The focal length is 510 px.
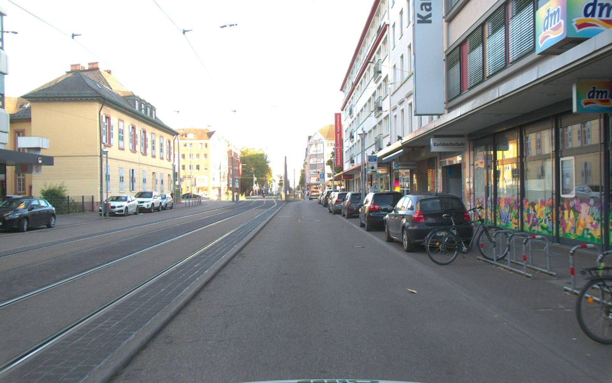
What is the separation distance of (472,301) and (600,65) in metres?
4.86

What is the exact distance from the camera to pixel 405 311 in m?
6.69

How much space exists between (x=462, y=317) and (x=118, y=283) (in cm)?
538

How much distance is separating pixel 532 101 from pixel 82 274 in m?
10.7

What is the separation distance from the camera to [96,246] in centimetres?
1458

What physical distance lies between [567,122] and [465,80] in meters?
8.19

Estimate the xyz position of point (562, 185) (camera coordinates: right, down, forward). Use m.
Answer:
(6.40, -0.07, 13.13)

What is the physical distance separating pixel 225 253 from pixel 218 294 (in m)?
4.59

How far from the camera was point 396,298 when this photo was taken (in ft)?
24.6

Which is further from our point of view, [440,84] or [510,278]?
[440,84]

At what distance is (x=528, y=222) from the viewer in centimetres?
1506

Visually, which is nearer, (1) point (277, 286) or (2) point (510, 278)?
(1) point (277, 286)

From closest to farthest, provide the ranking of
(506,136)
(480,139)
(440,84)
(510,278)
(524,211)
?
(510,278) → (524,211) → (506,136) → (480,139) → (440,84)

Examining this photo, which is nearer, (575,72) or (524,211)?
(575,72)

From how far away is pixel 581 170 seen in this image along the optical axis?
44.1ft

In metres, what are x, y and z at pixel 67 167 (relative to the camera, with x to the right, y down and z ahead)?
(-19.88, -1.61, 42.07)

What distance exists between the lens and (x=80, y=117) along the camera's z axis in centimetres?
4216

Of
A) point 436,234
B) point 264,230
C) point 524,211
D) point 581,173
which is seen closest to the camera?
point 436,234

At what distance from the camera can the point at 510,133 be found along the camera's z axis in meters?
16.2

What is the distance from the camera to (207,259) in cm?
1124

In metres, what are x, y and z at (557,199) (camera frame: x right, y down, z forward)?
(6.37, 0.26, 13.30)

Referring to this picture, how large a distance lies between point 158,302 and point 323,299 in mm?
2284

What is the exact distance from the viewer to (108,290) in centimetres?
785
